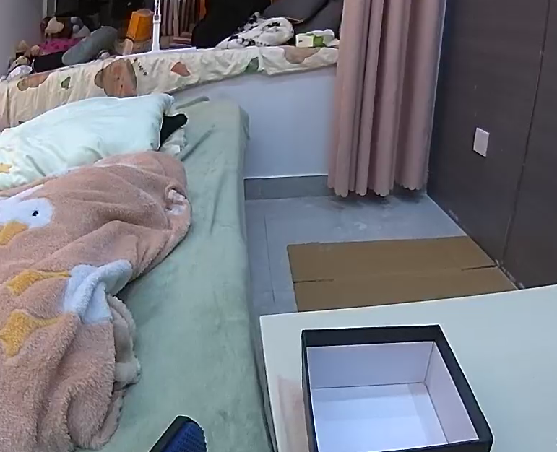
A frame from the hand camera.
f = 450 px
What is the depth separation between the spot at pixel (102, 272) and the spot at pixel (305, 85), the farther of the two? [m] It's 1.40m farther away.
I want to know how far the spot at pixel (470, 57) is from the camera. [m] The spot at pixel (470, 57) sits about 1.51m away.
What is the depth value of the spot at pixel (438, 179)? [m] Looks like 1.86m.
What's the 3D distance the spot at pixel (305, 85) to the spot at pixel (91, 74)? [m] About 0.92m apart.
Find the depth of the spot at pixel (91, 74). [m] Close to 1.70m.
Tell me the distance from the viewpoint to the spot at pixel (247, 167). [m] Depth: 1.93m.
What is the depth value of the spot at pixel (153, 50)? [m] Its depth is about 1.77m.
